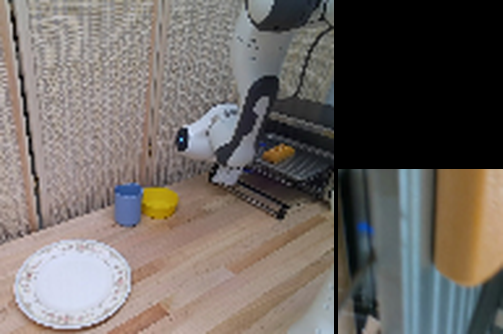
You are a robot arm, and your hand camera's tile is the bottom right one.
### How far are pixel x=352, y=234 and the grey slats at x=419, y=284 from each other? No need to be exact.
Somewhere around 6 inches.

### Pixel x=435, y=186 further away than pixel x=501, y=311? (yes/no)
No.

### Tell me how far into the scene the grey slats at x=419, y=284 sits, measured from the camera. No need to be exact.
I'd estimate 5 inches.

### Range to pixel x=352, y=234? No need to be exact.
Approximately 10 inches.

### What's the depth of pixel x=459, y=231 in this frame? No need to be exact.
Close to 4 inches.

